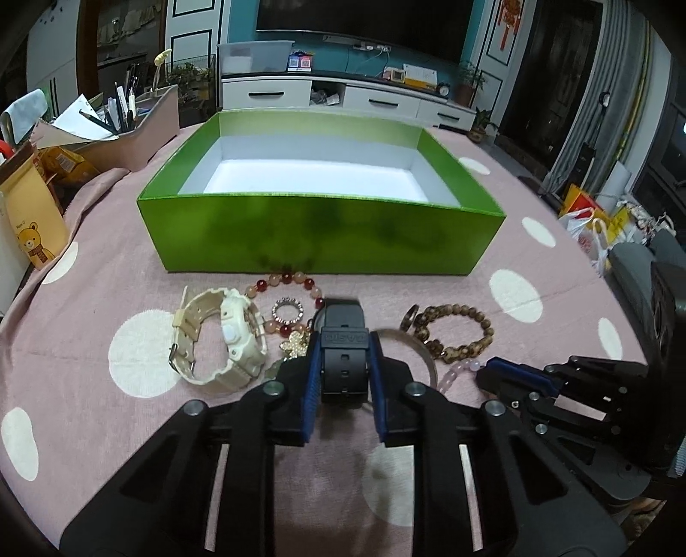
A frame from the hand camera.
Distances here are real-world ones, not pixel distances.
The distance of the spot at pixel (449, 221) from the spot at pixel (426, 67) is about 233.3 cm.
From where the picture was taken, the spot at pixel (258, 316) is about 15.8 cm away.
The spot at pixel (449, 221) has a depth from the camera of 17.7 cm.
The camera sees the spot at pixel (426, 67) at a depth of 165.2 cm.
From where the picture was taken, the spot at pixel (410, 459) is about 12.4 cm away.
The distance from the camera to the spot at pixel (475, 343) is 17.6 cm.
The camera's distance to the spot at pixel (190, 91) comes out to 125.4 cm.
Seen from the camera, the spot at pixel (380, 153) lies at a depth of 33.5 cm.
